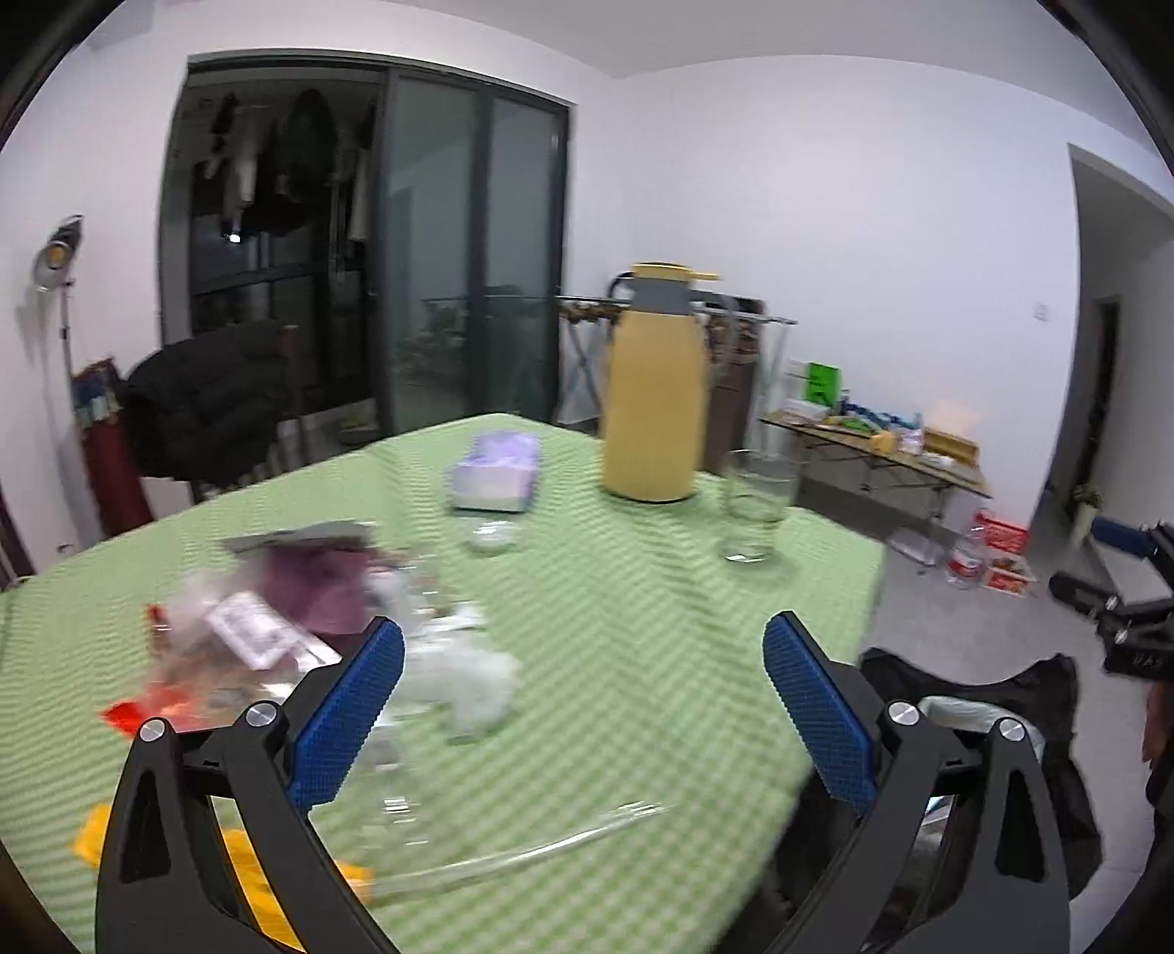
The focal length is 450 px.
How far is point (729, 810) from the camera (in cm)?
21.7
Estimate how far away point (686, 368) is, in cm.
52.6
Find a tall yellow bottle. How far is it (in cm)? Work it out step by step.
Pixel: (658, 376)
Opposite edges: (608, 377), (708, 388)
Apparent span = sqrt((708 - 608)**2 + (388 - 377)**2) = 101 px
Actual span ~ 13.0 cm
Depth = focal length * actual span / apparent span = 450 * 13.0 / 101 = 57.9 cm
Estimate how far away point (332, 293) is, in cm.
291.1
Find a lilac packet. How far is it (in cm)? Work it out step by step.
Pixel: (495, 475)
Opposite edges: (453, 467), (537, 473)
Apparent span = sqrt((537 - 453)**2 + (473 - 467)**2) = 84 px
Actual span ~ 10.4 cm
Depth = focal length * actual span / apparent span = 450 * 10.4 / 84 = 55.7 cm
